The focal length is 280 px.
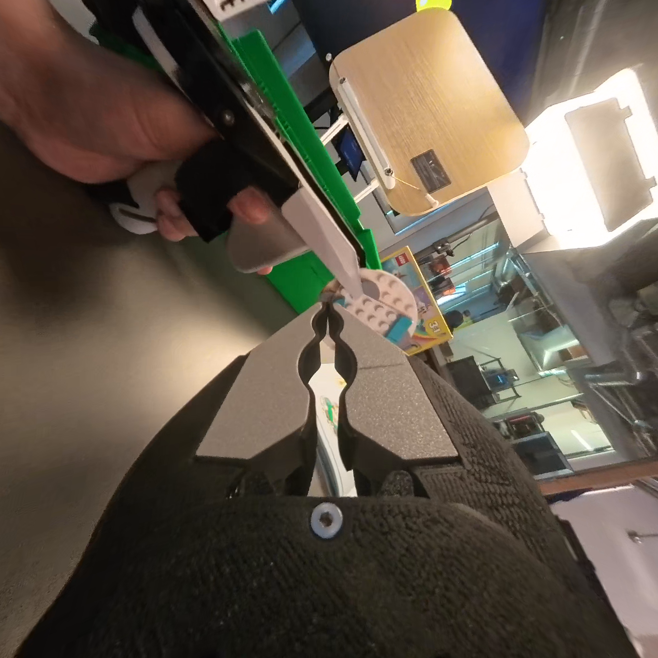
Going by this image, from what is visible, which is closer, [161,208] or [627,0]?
[161,208]

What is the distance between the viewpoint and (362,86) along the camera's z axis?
48.4 cm

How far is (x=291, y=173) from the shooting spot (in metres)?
0.119

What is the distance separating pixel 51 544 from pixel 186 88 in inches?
6.72

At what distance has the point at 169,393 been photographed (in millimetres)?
153

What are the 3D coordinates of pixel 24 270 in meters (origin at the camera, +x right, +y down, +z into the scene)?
(-0.133, -0.026, 0.121)

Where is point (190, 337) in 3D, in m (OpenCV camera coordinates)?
(-0.091, 0.006, 0.182)

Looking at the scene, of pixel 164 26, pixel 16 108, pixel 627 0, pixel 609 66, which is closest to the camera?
pixel 164 26

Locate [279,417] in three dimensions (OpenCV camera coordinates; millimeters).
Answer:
(-13, 24, 74)

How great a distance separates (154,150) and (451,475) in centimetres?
16.8

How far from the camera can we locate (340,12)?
1.070 metres

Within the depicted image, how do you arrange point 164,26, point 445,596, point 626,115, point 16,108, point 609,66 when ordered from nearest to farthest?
point 445,596
point 164,26
point 16,108
point 626,115
point 609,66

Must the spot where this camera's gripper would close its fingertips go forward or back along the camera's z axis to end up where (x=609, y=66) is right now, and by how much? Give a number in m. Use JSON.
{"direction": "forward", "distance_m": 2.356}

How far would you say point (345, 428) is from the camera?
0.241 feet

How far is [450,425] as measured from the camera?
72 millimetres

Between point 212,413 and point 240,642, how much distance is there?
0.155 ft

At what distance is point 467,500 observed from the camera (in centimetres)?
5.6

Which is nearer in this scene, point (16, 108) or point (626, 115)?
point (16, 108)

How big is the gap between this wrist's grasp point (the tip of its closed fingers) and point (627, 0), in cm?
392.3

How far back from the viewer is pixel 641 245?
3006 mm

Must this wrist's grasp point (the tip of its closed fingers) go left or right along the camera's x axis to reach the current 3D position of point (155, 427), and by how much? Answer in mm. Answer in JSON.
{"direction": "left", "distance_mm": 87}

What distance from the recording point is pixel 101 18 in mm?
123

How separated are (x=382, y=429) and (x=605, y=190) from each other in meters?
0.540

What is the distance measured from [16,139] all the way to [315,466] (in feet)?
0.908

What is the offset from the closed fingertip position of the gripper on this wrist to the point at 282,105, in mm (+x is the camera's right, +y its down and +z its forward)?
(-60, -273, 200)

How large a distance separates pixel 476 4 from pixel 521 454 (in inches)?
90.92

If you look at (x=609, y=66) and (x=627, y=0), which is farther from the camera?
(x=609, y=66)
